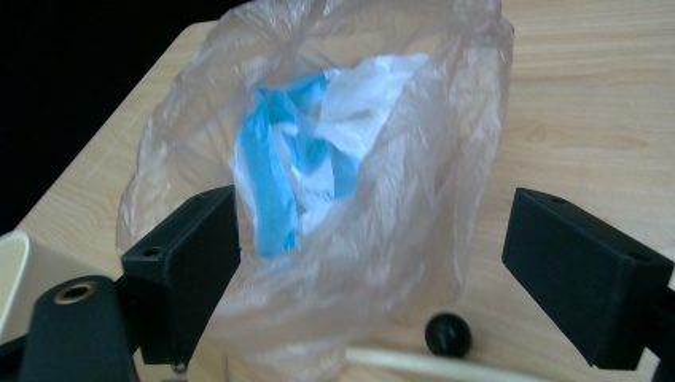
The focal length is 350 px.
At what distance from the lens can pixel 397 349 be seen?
208 mm

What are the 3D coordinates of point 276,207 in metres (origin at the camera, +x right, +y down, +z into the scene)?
(-0.033, 0.009, 0.191)

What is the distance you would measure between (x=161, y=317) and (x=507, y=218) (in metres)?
0.211

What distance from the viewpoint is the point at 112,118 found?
1.860ft

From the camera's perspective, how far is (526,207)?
9.0 cm

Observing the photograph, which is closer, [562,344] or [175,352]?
[175,352]

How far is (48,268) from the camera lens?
16.9 centimetres

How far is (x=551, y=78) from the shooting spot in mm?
259

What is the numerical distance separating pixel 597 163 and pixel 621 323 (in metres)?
0.189

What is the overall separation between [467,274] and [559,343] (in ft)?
0.186

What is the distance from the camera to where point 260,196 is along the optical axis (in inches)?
7.60

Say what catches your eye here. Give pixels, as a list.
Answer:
- bag (335, 183)

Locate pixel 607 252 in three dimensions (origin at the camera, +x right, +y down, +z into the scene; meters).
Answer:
(0.052, 0.012, 0.066)

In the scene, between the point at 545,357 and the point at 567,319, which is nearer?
the point at 567,319

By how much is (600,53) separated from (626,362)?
0.879 ft

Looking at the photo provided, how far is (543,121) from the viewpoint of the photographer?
0.799 ft

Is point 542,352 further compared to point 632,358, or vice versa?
point 542,352

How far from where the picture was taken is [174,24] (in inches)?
30.78
